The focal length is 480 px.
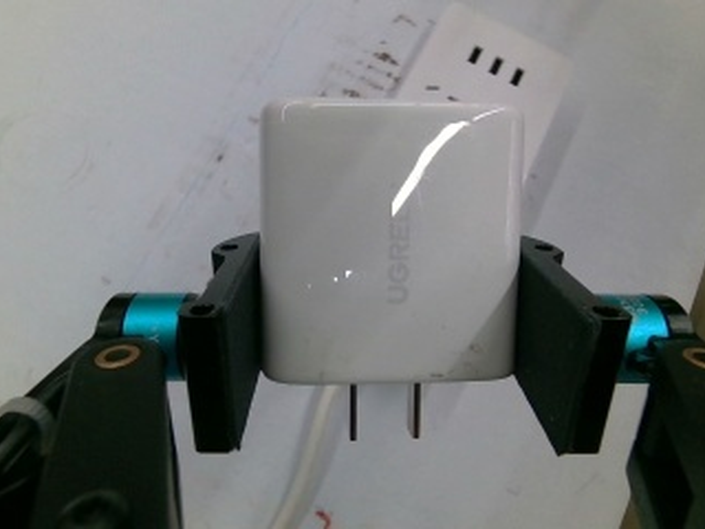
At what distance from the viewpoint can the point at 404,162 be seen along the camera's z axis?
87 mm

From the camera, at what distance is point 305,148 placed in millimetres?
86

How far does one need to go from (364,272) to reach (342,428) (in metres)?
0.186

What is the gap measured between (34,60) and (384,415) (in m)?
0.293

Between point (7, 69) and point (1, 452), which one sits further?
point (7, 69)

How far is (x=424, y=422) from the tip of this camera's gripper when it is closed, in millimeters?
168

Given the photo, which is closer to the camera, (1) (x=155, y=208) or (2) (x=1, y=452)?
(2) (x=1, y=452)

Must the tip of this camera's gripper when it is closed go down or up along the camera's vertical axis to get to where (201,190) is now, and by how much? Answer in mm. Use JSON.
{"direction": "up", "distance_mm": 50}

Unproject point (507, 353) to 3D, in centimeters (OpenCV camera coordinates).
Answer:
(3.0, 1.8, 9.5)

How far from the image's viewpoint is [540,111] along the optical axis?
28.0 cm

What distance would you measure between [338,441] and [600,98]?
0.277 meters

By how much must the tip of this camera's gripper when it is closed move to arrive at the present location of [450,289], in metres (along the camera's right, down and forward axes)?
(0.012, -0.003, -0.024)

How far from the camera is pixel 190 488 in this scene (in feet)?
0.780

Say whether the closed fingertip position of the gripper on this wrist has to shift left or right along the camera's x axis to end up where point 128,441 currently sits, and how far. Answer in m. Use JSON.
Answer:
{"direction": "left", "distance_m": 0.032}

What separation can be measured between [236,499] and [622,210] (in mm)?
283

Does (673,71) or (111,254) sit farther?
(673,71)

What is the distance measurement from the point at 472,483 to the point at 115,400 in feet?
0.781

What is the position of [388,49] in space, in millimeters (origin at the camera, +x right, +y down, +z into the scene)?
(23, -140, 311)

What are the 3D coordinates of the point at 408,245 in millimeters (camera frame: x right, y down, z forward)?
(10, -3, 89)

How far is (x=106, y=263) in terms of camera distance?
0.847 feet

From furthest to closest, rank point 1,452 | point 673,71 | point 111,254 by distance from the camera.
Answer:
1. point 673,71
2. point 111,254
3. point 1,452

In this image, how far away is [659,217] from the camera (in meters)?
0.307

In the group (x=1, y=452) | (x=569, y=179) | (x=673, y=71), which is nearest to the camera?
(x=1, y=452)

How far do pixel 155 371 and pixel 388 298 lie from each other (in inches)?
1.66

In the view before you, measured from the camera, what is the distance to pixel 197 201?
0.894ft

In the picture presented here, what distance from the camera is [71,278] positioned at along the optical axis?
254 mm

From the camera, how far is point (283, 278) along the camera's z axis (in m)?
0.089
